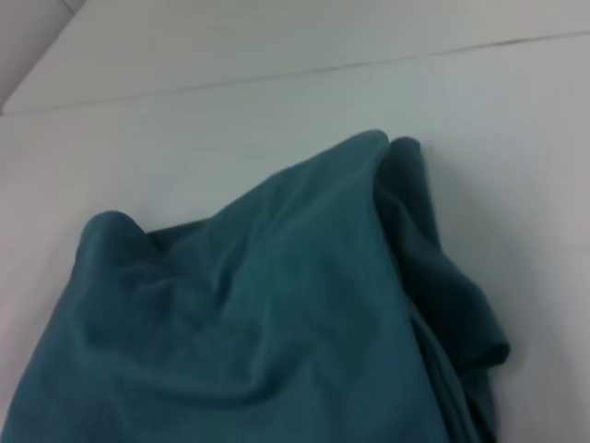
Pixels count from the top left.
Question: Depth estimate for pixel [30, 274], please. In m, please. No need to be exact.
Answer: ~0.48 m

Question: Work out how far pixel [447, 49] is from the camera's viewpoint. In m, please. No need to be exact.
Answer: ~0.38 m

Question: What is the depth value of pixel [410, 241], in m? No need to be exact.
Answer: ~0.28 m

